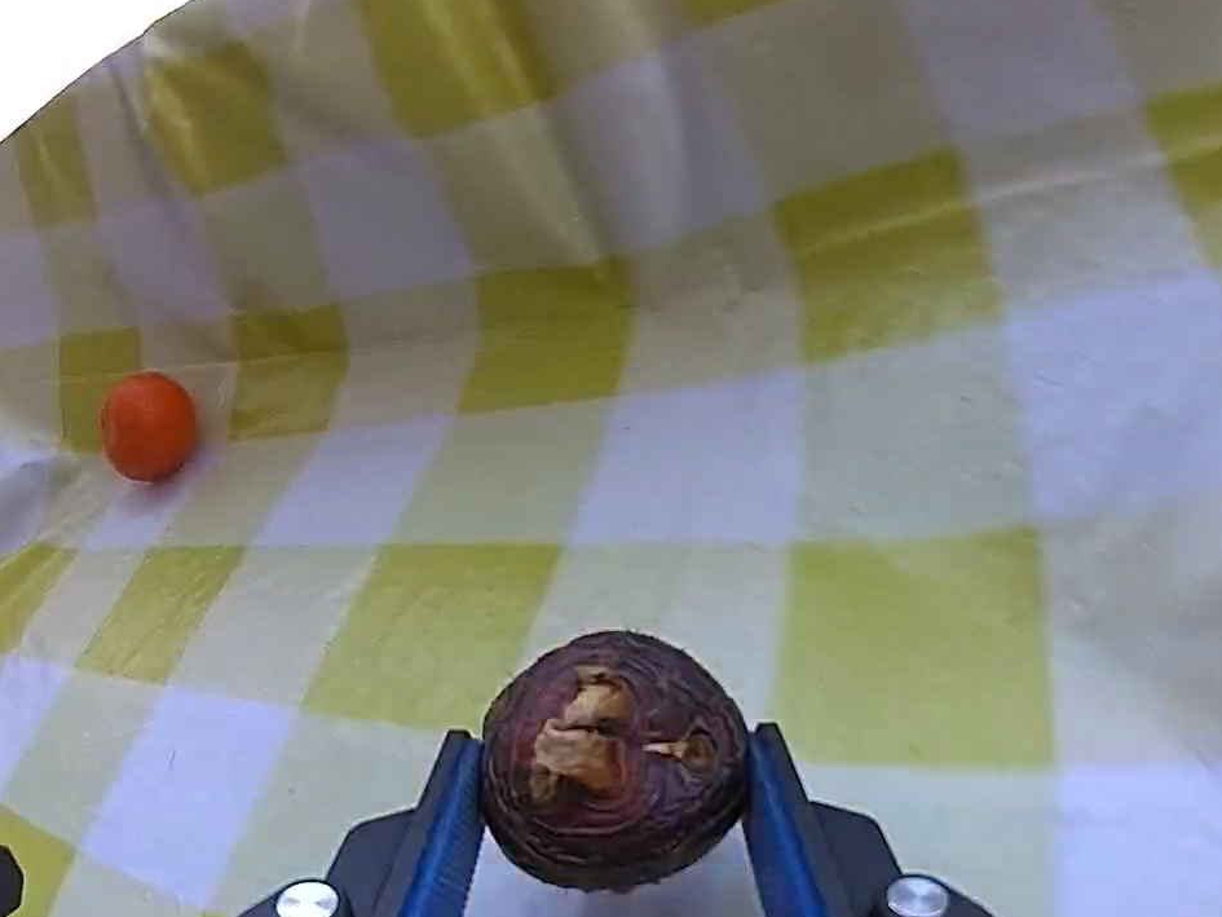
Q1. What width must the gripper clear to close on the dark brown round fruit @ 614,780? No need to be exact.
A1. approx. 4 cm

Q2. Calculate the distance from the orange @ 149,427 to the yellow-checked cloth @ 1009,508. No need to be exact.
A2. approx. 30 cm

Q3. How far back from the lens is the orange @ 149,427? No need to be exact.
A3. approx. 27 cm

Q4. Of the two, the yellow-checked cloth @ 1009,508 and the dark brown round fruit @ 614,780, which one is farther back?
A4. the yellow-checked cloth

